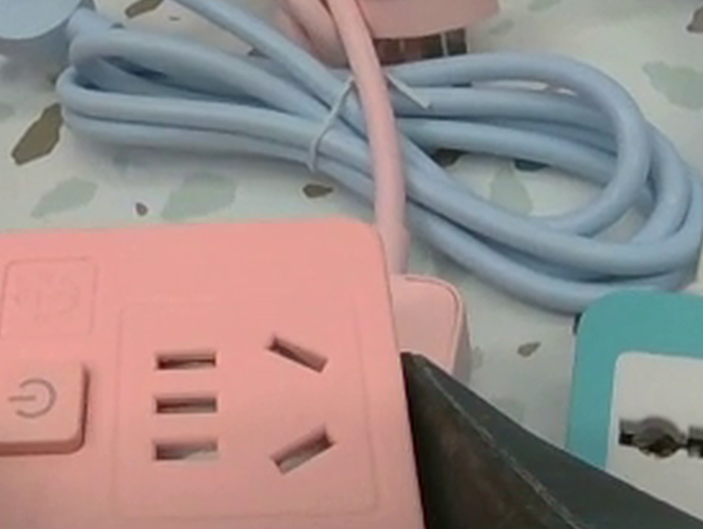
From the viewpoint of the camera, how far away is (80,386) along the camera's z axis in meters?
0.118

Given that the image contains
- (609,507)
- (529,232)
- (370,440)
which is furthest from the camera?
(529,232)

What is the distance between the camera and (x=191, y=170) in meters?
0.288

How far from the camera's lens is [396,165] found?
0.793 ft

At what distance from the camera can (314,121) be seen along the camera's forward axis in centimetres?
26.3

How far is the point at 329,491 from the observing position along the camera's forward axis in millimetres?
114

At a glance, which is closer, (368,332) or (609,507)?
(609,507)

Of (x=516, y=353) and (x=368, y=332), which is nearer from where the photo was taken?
(x=368, y=332)

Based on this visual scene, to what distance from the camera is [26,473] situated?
0.113 meters

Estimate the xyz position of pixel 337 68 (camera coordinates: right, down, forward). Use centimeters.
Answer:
(-0.4, -5.2, 27.1)

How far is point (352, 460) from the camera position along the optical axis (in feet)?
0.381

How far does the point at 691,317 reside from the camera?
0.204 metres

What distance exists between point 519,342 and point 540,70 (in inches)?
2.59

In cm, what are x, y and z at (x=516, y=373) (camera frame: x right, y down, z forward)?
(3.6, 2.5, 23.8)

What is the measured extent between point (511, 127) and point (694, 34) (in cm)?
6.1

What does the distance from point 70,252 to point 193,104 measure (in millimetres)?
143

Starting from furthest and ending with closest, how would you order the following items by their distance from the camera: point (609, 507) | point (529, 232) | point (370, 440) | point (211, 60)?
point (211, 60)
point (529, 232)
point (370, 440)
point (609, 507)

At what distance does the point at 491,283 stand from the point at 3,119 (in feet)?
0.548

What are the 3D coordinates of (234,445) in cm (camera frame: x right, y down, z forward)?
(-1.4, 2.1, 11.6)

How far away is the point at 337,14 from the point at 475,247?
72 mm

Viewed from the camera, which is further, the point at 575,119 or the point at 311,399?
the point at 575,119

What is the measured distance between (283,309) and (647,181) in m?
0.145

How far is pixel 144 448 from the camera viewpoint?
0.116 meters
